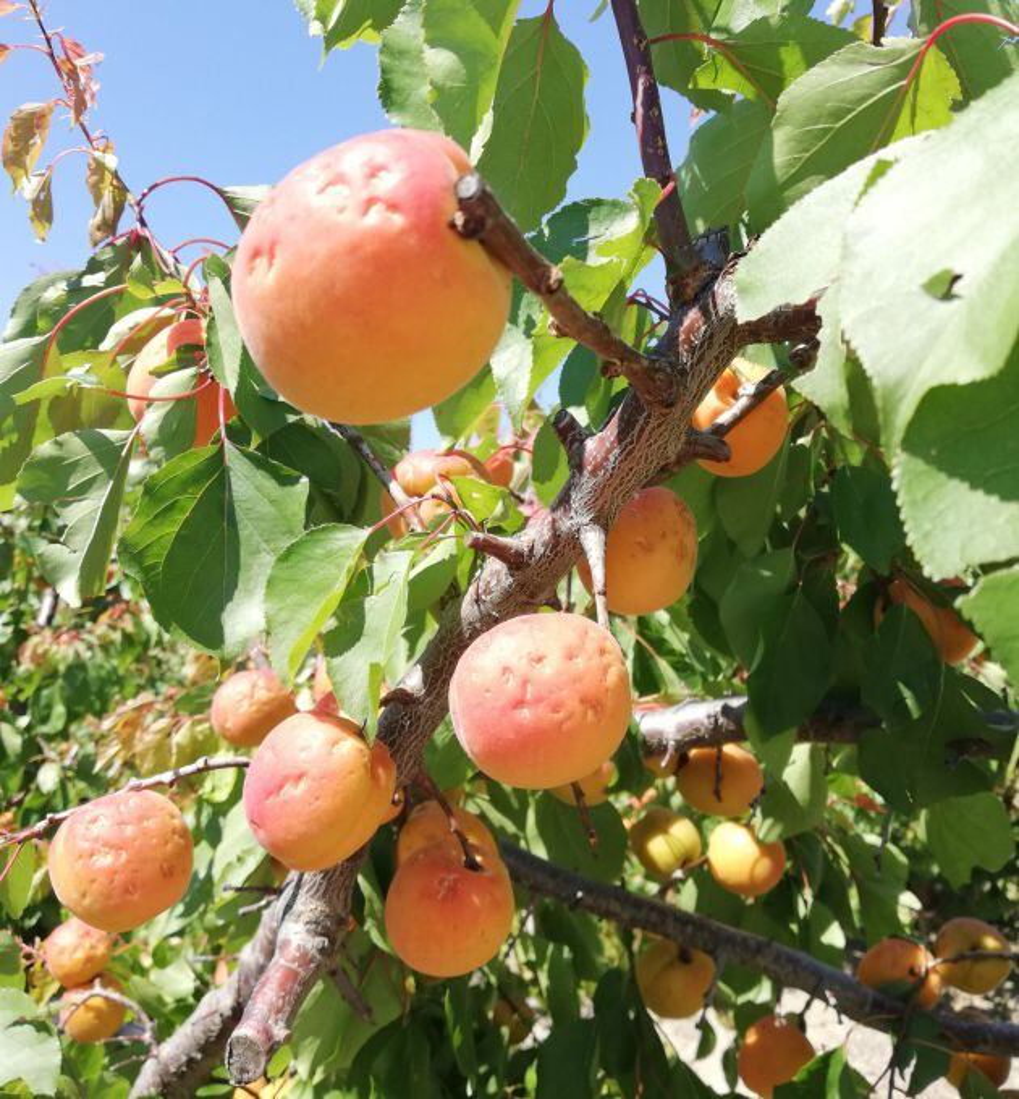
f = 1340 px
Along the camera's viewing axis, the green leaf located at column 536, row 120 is 14.7 in out.
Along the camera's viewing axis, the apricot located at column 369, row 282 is 8.7 in out.
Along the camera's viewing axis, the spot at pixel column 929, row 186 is 8.1 in out.
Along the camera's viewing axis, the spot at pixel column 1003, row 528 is 8.2 in out.
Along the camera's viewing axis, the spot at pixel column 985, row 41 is 12.8 in out.
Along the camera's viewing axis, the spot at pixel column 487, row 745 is 11.6 in out.
